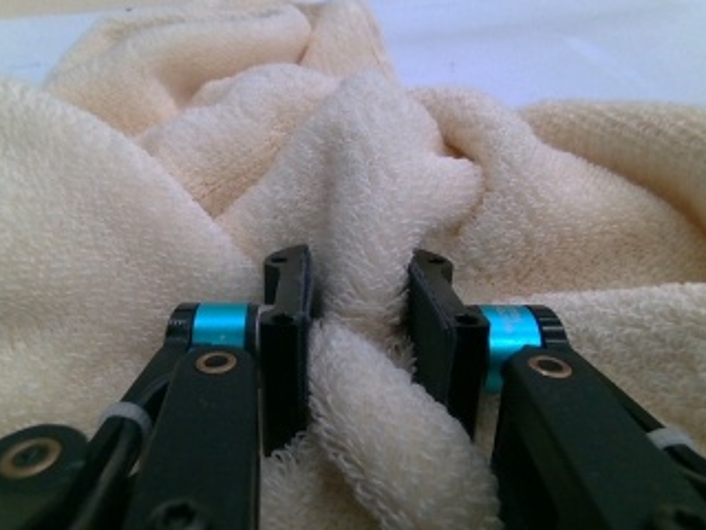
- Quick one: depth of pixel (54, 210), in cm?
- 10.2cm
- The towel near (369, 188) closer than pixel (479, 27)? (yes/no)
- yes
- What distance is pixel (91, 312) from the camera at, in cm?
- 10.1cm
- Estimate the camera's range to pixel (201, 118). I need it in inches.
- 6.2in
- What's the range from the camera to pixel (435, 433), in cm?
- 7.6cm
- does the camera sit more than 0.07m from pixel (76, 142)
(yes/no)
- yes
